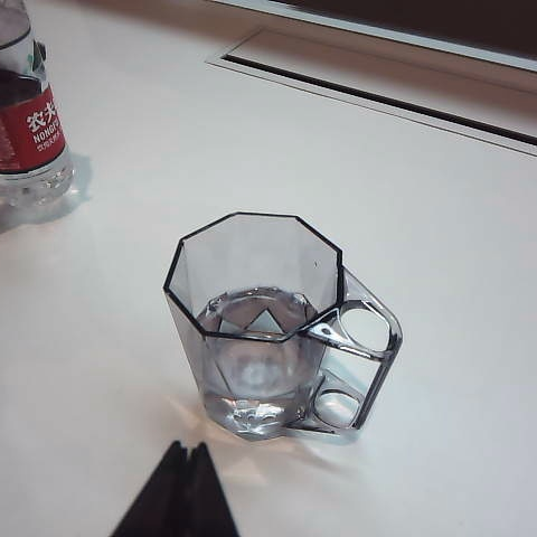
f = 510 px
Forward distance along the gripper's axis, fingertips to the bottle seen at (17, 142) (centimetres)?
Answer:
approx. 26.5 cm
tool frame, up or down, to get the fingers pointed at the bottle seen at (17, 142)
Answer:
down
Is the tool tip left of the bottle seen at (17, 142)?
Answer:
no
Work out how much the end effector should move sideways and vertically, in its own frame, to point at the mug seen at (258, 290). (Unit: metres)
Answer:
right 0.016 m; down 0.075 m
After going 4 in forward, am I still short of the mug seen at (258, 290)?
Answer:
yes
